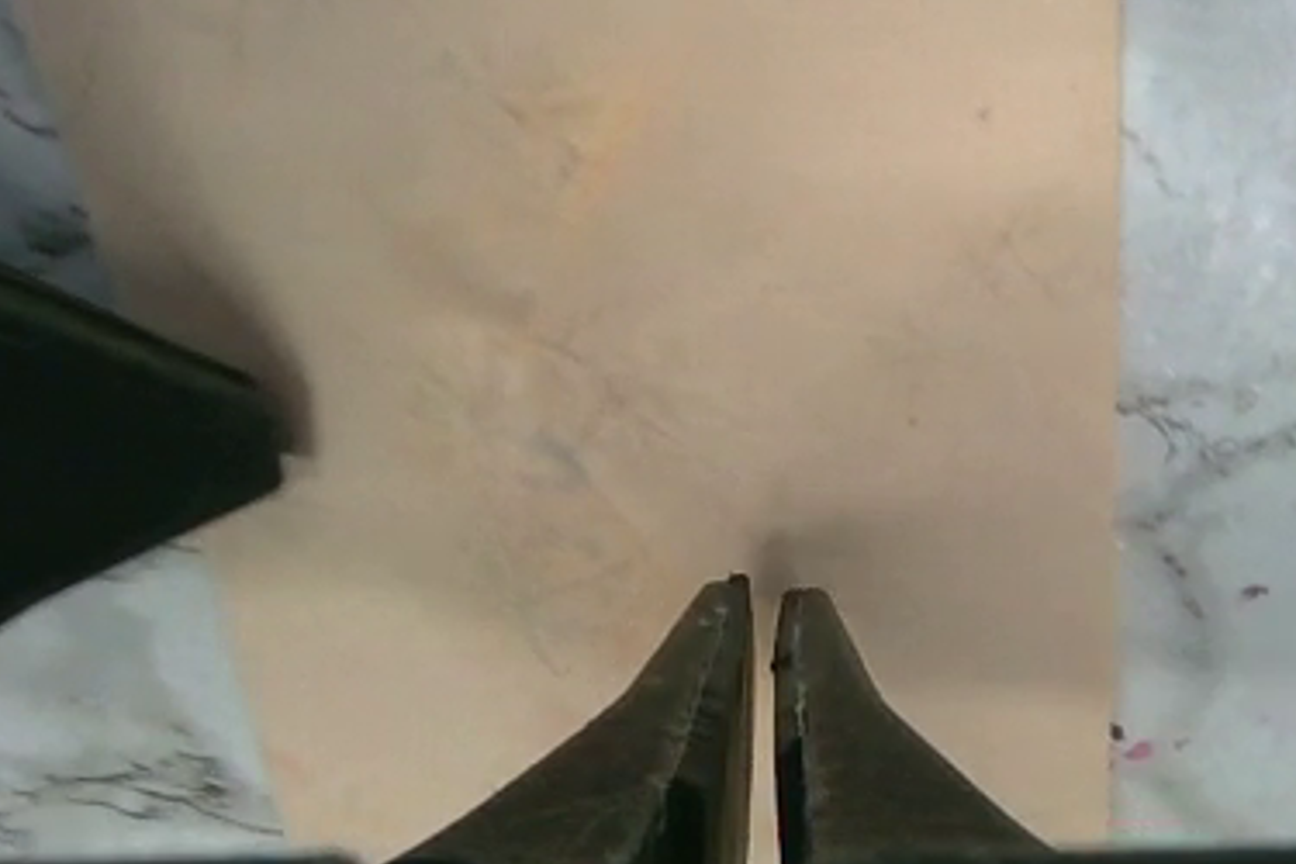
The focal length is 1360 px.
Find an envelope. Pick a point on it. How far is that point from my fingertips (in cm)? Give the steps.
Where the fingertips would meet: pixel (766, 619), depth ≈ 14.9 cm
Envelope: pixel (568, 15), depth ≈ 13.6 cm
Ahead = object depth - fingertip depth = 13.6 - 14.9 = -1.3 cm
Right of the fingertips ≈ -1.9 cm
Down from the fingertips ≈ -6.2 cm
Distance = √(ahead² + right² + down²) = √((-1.3)² + (-1.9)² + (-6.2)²) = 6.6 cm
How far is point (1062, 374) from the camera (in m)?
0.15
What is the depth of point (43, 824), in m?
0.19
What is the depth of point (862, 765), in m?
0.09
